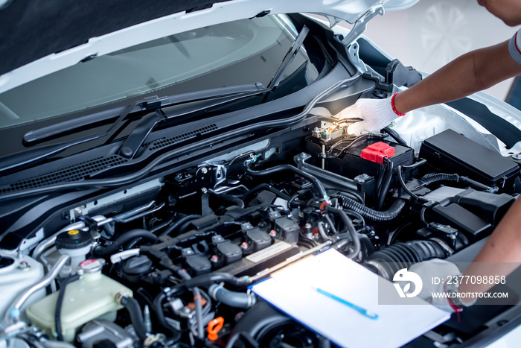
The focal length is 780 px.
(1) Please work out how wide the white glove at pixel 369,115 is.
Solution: 0.08 meters.
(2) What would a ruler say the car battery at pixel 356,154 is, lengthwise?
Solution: 0.25 meters.
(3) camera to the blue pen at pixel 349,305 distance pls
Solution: 1.38 meters.
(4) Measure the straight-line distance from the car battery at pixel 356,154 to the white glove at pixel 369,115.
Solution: 0.18 meters.
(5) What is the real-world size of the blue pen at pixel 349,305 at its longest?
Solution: 0.12 meters.
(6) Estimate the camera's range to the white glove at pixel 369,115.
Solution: 1.92 meters.
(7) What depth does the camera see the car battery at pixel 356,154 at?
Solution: 1.78 meters.
